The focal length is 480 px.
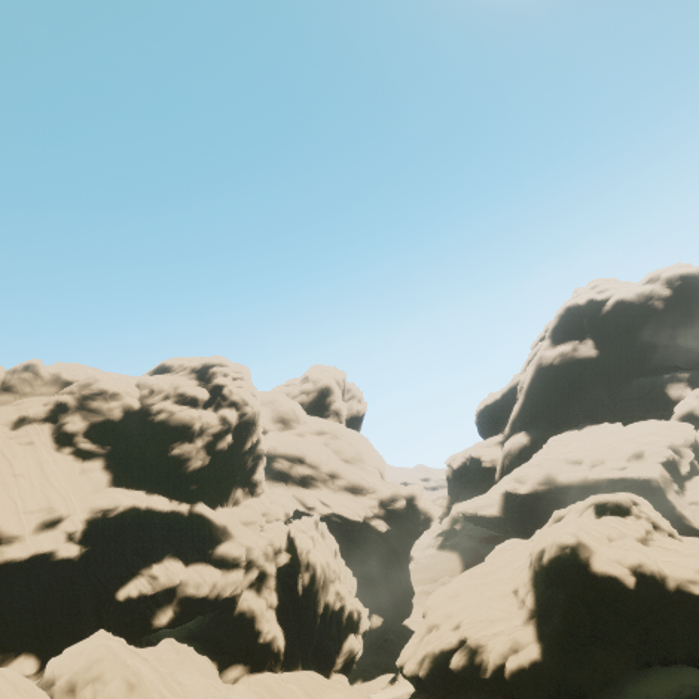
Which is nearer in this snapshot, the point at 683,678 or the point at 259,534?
the point at 683,678

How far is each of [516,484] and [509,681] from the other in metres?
46.0

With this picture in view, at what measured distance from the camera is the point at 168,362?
192 ft

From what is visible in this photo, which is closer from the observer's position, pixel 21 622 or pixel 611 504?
pixel 21 622

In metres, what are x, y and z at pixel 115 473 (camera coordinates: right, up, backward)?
(-21.17, -11.50, -43.77)

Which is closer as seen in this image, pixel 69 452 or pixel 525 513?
pixel 69 452

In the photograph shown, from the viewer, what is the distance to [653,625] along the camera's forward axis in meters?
30.3

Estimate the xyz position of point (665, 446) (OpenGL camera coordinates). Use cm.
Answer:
(4520, -1411, -6489)

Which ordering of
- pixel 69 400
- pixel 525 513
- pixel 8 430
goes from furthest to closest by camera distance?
1. pixel 525 513
2. pixel 69 400
3. pixel 8 430

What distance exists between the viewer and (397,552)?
212 feet

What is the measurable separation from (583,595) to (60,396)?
4839cm

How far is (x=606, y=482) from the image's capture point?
2501 inches

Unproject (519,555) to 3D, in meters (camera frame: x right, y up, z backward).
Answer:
(16.09, -19.53, -42.87)

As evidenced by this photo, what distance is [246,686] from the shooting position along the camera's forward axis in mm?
17022

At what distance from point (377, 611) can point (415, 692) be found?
1956 centimetres

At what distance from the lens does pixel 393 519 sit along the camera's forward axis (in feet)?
219

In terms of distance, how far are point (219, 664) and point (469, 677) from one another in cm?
1851

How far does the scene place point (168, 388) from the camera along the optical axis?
51.8m

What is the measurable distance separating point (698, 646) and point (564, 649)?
863cm

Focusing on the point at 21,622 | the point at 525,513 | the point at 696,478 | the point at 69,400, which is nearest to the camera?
the point at 21,622

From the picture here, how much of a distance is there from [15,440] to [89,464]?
6037mm

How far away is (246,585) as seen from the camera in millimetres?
39066

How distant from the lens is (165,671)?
28744mm
